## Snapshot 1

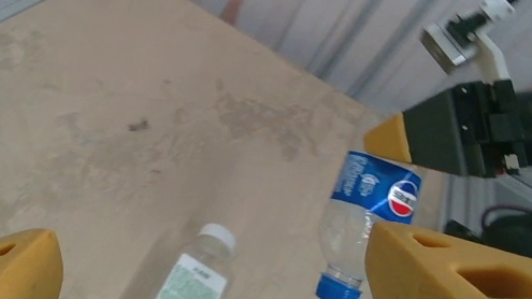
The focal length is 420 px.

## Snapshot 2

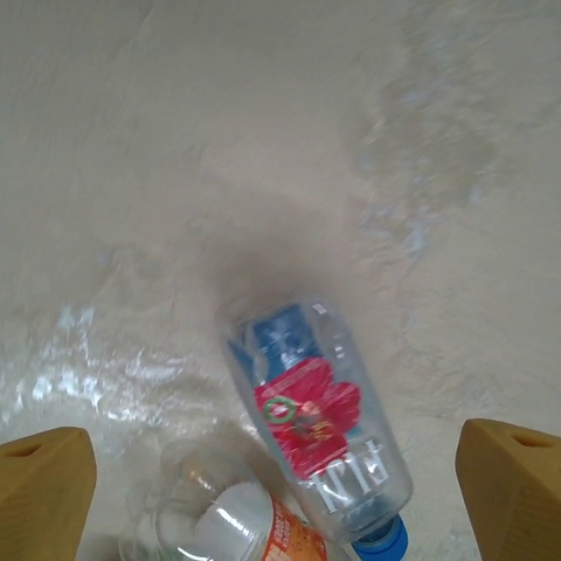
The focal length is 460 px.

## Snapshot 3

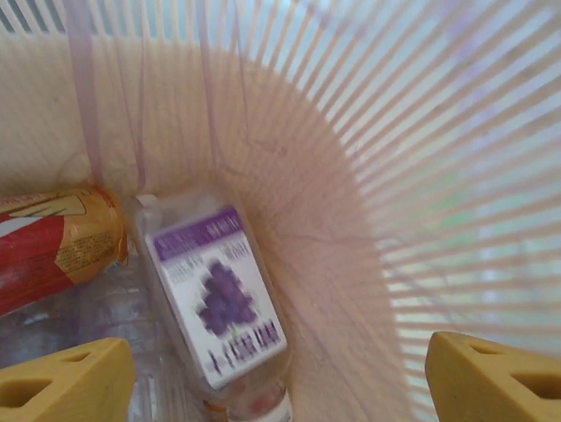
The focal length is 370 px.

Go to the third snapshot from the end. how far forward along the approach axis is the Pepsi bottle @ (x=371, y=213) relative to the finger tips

16.9 cm more.

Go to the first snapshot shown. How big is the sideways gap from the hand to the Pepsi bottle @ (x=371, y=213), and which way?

12.0 cm right to line up with the Pepsi bottle @ (x=371, y=213).

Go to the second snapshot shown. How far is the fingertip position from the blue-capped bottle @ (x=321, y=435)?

The blue-capped bottle @ (x=321, y=435) is 9.9 cm away.

